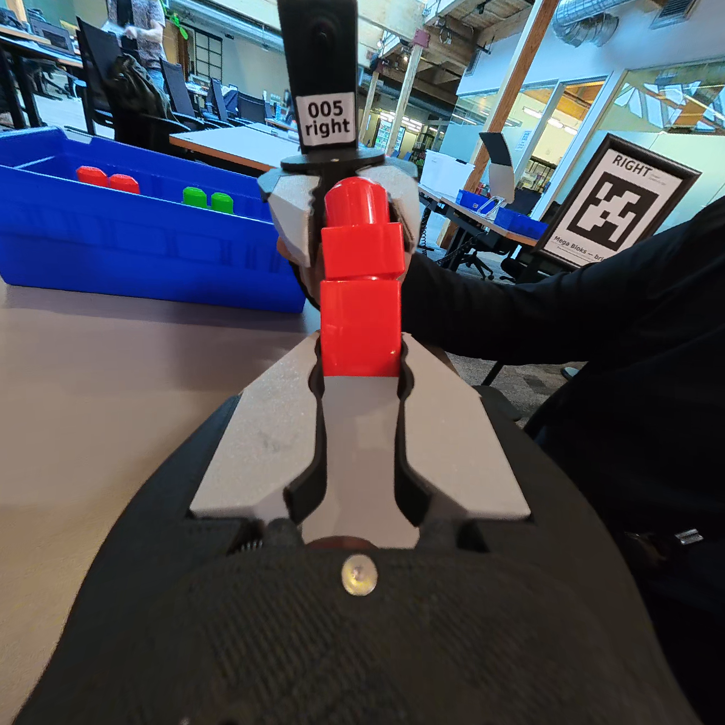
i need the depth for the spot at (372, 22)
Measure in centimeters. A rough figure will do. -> 498 cm
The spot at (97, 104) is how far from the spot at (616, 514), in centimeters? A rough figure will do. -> 402 cm
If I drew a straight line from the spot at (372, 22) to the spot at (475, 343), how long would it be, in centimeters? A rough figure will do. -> 721 cm
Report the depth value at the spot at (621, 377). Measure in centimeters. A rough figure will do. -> 33 cm
